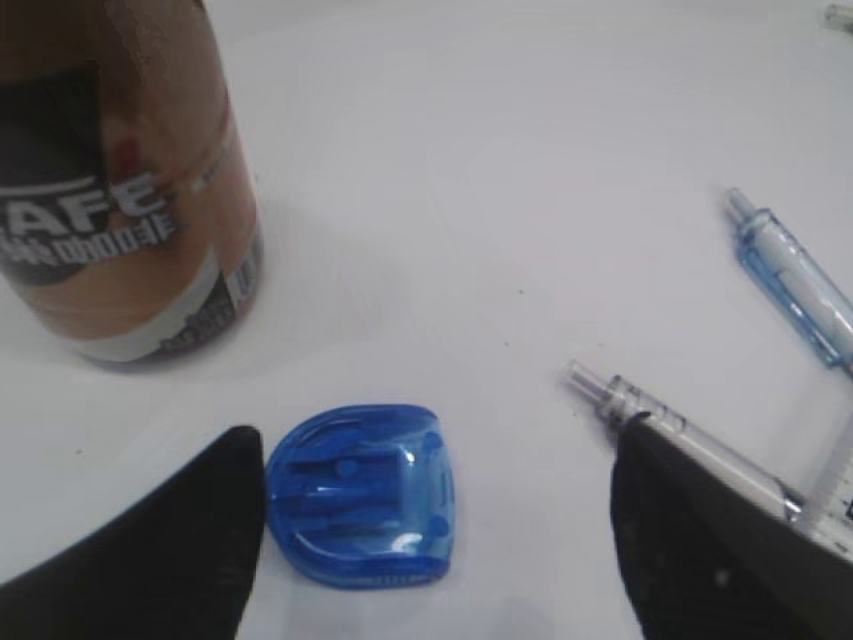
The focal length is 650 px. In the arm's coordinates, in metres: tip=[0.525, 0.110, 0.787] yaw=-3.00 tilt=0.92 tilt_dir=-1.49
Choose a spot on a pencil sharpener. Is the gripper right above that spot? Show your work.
Pencil sharpener: at (360, 494)
Where the gripper would land: (429, 501)
Error right in the picture ≈ -0.015 m
Error up in the picture ≈ 0.001 m
Picture right, in the arm's axes = (cos(yaw), sin(yaw)) = (cos(-3.00), sin(-3.00)) = (-0.990, -0.141)
Picture up, in the arm's axes = (-sin(yaw), cos(yaw)) = (0.141, -0.990)
Move = error right × picture right + error up × picture up = -0.015 × (-0.990, -0.141) + 0.001 × (0.141, -0.990) = (0.015, 0.001) m
Goal = tip + move = (0.525, 0.110) + (0.015, 0.001) = (0.540, 0.111) m
Distance to move = √(0.015² + 0.001²) = 0.015 m
Lined up (within 0.02 m)? 0.015 < 0.02, so yes
